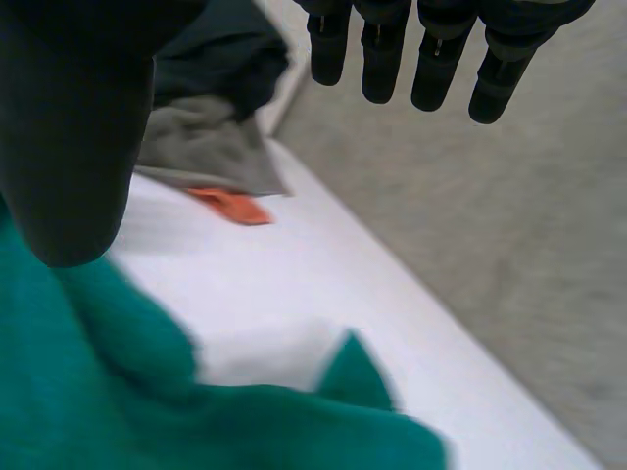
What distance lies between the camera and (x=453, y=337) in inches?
22.09

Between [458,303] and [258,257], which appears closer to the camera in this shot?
[258,257]

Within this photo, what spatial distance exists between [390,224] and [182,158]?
15.75 inches

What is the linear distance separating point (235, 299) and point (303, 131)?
59.8 cm

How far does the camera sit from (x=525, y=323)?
554 mm

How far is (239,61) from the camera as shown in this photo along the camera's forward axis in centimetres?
49.2

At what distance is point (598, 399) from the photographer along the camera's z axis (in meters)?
0.493

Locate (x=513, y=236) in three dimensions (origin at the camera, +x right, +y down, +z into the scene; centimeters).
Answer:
(30.3, 0.7, 57.2)

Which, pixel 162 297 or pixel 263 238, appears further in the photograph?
pixel 263 238

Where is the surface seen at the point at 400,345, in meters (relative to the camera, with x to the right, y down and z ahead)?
(0.107, 0.135, 0.459)

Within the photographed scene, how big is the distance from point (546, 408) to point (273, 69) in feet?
2.015

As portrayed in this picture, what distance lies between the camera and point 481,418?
0.425 metres

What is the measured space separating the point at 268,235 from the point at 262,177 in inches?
5.56

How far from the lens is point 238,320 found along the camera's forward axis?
348 mm

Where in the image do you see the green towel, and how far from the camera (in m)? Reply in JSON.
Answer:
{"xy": [146, 392], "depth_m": 0.230}

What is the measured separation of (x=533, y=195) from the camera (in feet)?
1.828

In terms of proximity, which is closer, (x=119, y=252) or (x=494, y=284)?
(x=119, y=252)

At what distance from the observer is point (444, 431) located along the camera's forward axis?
37.1 cm
